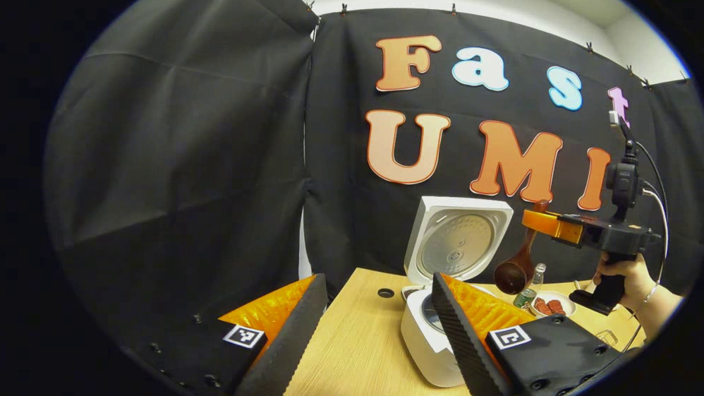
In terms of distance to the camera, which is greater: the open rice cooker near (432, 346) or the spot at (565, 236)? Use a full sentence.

Between the open rice cooker near (432, 346) and the spot at (565, 236), the greater distance from the camera belongs to the open rice cooker near (432, 346).

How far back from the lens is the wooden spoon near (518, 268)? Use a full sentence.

From the viewpoint of this photo, the wooden spoon near (518, 268) is 28.4 cm away.

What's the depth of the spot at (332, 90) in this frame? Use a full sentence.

Along the camera's viewing axis, the spot at (332, 90) is 88.7 cm out.

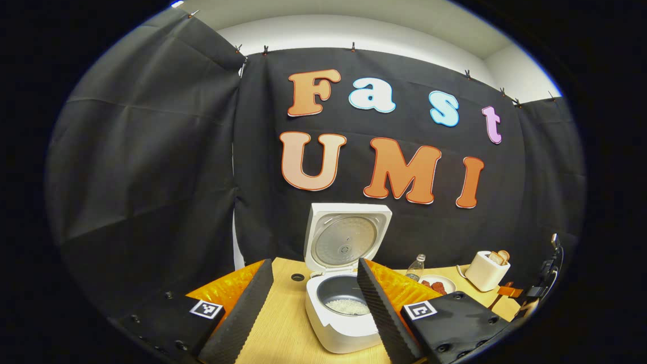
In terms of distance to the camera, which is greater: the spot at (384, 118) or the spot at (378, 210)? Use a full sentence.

Between the spot at (384, 118) and the spot at (378, 210), the greater distance from the camera belongs to the spot at (384, 118).

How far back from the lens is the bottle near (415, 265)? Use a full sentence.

From the viewpoint of this photo, the bottle near (415, 265) is 51.2 cm away.

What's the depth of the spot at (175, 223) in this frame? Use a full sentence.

Along the camera's viewing axis, the spot at (175, 223) is 53.2 cm out.

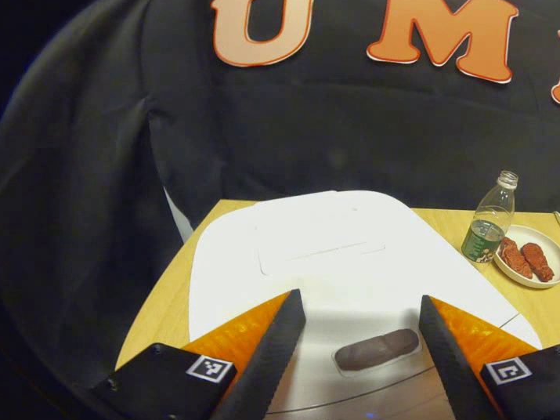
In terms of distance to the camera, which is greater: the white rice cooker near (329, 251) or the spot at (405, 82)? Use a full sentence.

Between the white rice cooker near (329, 251) and the spot at (405, 82), the greater distance from the camera belongs to the spot at (405, 82).

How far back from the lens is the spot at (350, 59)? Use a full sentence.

From the viewpoint of this photo, the spot at (350, 59) is 45.7 cm away.

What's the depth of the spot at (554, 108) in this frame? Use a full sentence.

Along the camera's viewing axis, the spot at (554, 108) is 29.4 cm out.

